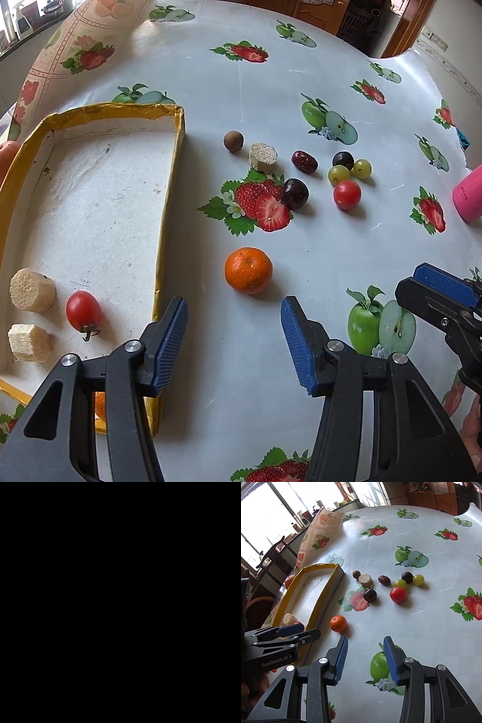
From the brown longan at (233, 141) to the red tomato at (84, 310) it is 20.6 cm.
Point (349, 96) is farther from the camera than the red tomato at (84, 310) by 17.1 cm.
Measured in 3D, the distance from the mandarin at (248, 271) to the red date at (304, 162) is 13.9 cm.
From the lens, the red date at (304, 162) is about 22.6 cm away.
